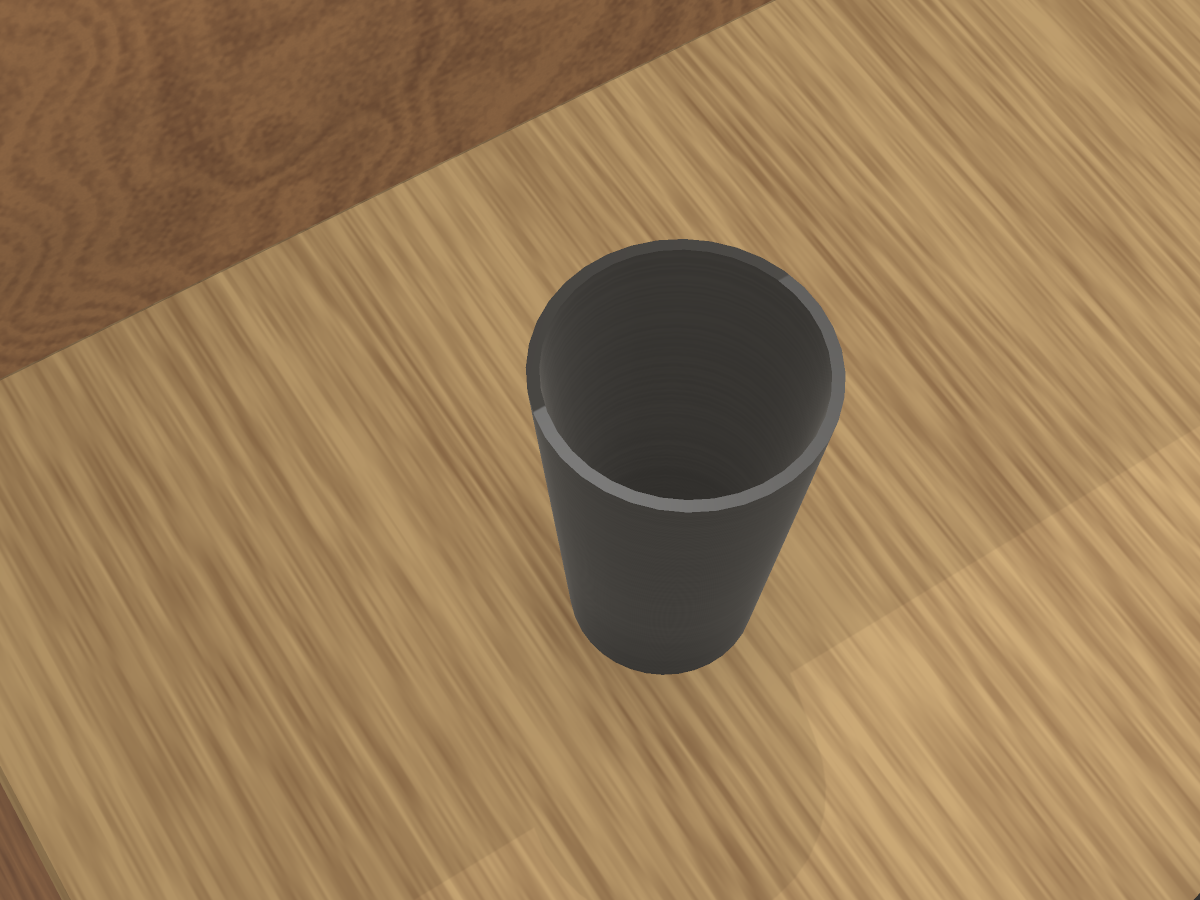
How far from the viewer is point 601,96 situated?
0.639 m

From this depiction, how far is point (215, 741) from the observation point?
532 millimetres

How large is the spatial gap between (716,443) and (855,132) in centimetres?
14.9

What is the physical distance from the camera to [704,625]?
0.512 meters

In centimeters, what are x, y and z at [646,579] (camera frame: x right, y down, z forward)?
(1.1, 3.0, 48.0)

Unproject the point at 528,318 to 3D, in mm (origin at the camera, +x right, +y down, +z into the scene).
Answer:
(-21, -38, 598)

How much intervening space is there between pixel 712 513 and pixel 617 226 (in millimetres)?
192

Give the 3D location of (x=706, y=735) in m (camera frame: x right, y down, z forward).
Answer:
(0.028, 0.074, 0.536)

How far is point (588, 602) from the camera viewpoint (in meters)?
0.519

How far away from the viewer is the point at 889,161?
0.628 meters

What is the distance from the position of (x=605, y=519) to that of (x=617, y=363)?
0.193 ft

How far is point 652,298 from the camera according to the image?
0.487 m

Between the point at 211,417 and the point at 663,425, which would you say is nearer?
the point at 663,425

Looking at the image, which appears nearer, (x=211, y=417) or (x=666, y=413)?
(x=666, y=413)

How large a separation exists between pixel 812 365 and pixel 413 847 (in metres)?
0.160

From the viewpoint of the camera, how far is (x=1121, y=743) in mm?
537

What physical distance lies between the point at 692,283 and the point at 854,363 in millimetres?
122

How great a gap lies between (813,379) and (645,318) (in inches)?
1.78

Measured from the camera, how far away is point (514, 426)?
580 millimetres

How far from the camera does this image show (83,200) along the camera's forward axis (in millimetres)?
607

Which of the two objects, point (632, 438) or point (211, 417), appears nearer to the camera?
point (632, 438)
